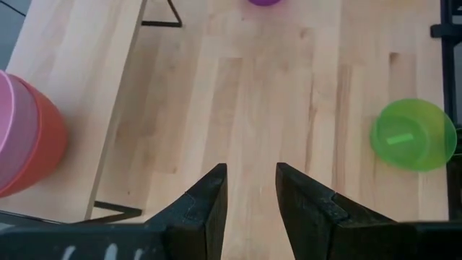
In the photo, does the pink bowl at column 18, row 105 need to be moved right or left to come in line with the stationary gripper?
=> right
Moving the gripper 8 centimeters ahead, are its fingertips left short of the pink bowl at column 18, row 105? Reply YES or NO.
=> YES
Considering only the vertical axis of the image, is the red bowl at column 47, row 154 down or up from the pink bowl at column 18, row 105?
=> down
